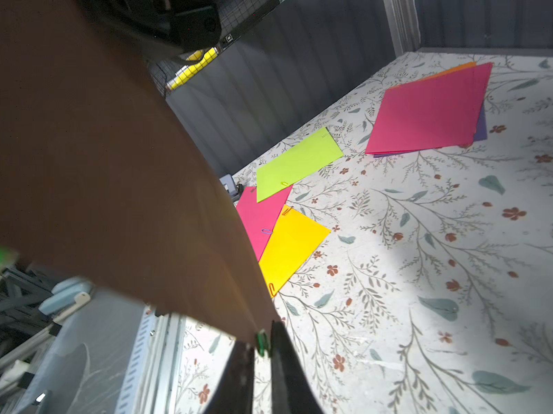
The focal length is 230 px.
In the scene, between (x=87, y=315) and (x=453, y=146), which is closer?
(x=453, y=146)

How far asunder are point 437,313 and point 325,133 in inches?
17.05

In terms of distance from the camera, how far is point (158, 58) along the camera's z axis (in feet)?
0.479

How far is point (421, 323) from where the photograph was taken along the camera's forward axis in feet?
0.776

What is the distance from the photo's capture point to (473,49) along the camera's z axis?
48.0cm

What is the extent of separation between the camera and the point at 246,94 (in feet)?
2.176

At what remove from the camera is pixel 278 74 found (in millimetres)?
651

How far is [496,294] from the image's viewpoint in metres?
0.223

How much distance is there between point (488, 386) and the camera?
0.190 metres

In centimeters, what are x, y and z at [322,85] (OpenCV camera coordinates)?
(13.3, -33.7, 68.6)

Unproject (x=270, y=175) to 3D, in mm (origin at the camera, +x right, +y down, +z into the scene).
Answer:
(-18, -75, 585)

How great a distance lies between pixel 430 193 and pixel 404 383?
0.217 metres

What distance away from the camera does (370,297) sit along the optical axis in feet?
0.908

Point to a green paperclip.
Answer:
(261,345)

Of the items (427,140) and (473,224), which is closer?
(473,224)

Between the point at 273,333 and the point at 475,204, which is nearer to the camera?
the point at 273,333

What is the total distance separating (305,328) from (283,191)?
0.281 meters

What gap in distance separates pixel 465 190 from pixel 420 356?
195 mm
